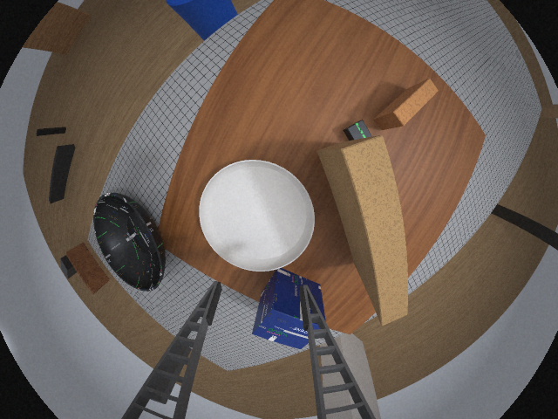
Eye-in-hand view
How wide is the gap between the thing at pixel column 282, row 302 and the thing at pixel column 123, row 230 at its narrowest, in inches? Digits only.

5

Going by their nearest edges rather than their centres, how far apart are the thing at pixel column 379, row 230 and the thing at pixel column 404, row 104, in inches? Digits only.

2

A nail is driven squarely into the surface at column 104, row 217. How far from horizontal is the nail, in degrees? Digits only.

31

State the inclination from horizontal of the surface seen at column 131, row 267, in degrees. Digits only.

52

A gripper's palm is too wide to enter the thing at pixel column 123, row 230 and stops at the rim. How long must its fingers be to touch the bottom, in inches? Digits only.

2

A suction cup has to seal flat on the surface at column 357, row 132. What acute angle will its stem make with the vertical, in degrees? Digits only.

0

